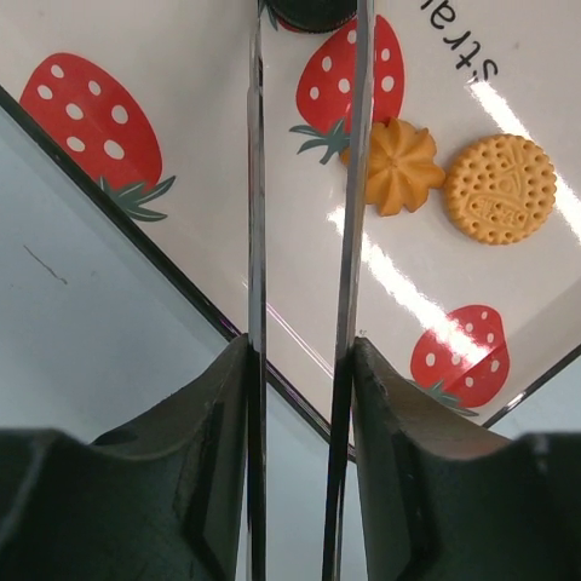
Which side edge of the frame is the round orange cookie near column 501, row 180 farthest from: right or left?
left
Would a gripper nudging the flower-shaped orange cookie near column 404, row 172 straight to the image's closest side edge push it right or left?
right
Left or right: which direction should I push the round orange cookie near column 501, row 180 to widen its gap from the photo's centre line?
right
